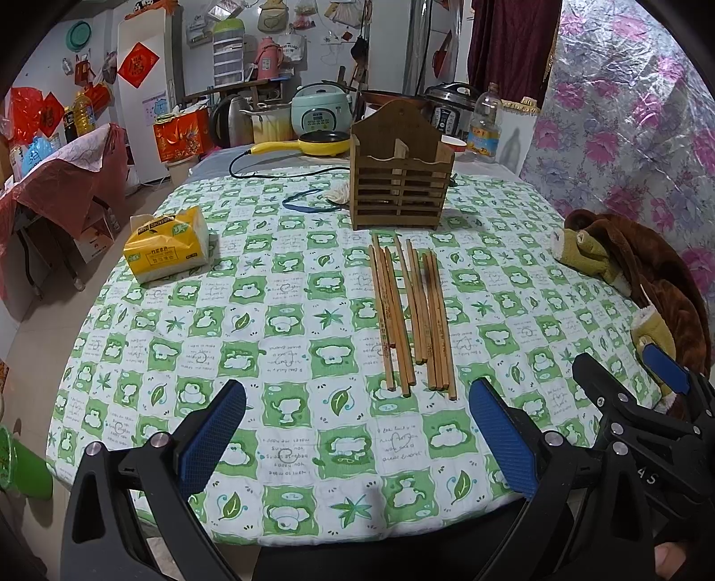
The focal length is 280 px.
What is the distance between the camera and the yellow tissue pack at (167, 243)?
293 mm
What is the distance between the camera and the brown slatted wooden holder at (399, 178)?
360 mm
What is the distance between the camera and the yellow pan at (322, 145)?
635 mm
